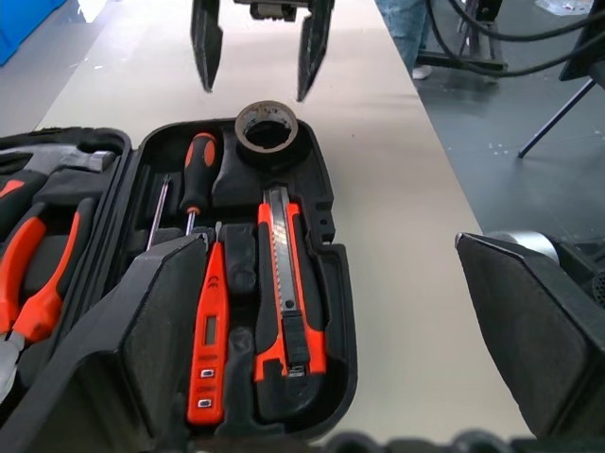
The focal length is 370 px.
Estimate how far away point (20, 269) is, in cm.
22.4
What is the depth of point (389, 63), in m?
0.437
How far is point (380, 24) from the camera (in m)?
0.515
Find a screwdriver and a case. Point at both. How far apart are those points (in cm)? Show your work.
Screwdriver: pixel (202, 160), depth ~ 28.4 cm
Case: pixel (99, 387), depth ~ 5.9 cm
Gap across the image ~ 8.9 cm
Depth gap = 28.4 - 5.9 = 22.5 cm
Straight-line distance = sqrt(gap across the image**2 + depth gap**2) = sqrt(8.9**2 + 22.5**2) = 24.2 cm
